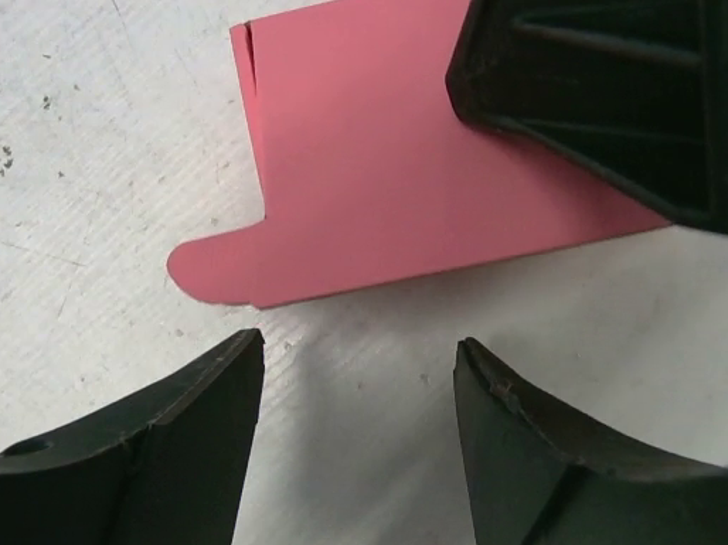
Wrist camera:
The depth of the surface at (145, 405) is 3.7 inches.
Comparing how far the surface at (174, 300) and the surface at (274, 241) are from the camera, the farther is the surface at (174, 300).
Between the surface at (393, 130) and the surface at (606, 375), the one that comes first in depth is the surface at (393, 130).
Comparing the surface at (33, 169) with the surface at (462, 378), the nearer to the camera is the surface at (462, 378).
